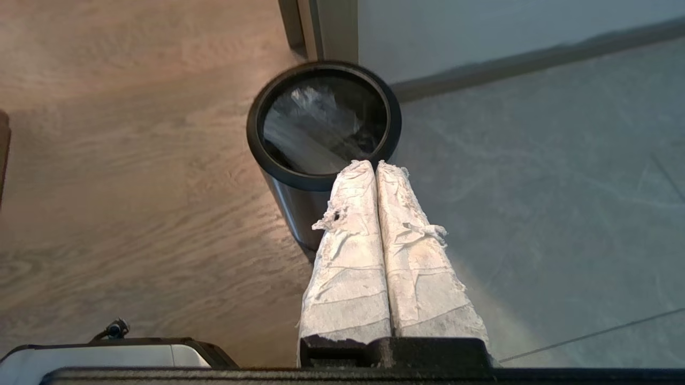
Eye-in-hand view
Could you tell me how far apart the trash bag located at (316, 129) and the spot at pixel (178, 141) really are?
[1] 28.6 in
[2] 18.9 in
[3] 43.2 in

[2]

Do you think the trash bag located at (316, 129) or the spot at pixel (114, 143) is closer to the camera?
[1] the trash bag located at (316, 129)
[2] the spot at pixel (114, 143)

[1]

Looking at this photo, is the spot at pixel (477, 218) farther from the camera than the spot at pixel (50, 74)?
[1] No
[2] Yes

[1]

Farther one, the spot at pixel (76, 130) or the spot at pixel (73, 282)?
[1] the spot at pixel (73, 282)
[2] the spot at pixel (76, 130)

[2]

What depth would a depth sensor at the camera report for the spot at pixel (225, 201)?
[1] 30.9 in
[2] 11.1 in
[3] 22.0 in
[4] 15.7 in

[1]

From where this photo was taken, how far away is the spot at pixel (178, 141)?
[1] 5.4 in
[2] 33.7 in
[3] 18.3 in
[4] 9.9 in

[2]

How far would I have to move to get from the spot at pixel (73, 282) to the spot at pixel (50, 74) in a straight line?
[1] 12.8 in
[2] 25.0 in

[2]

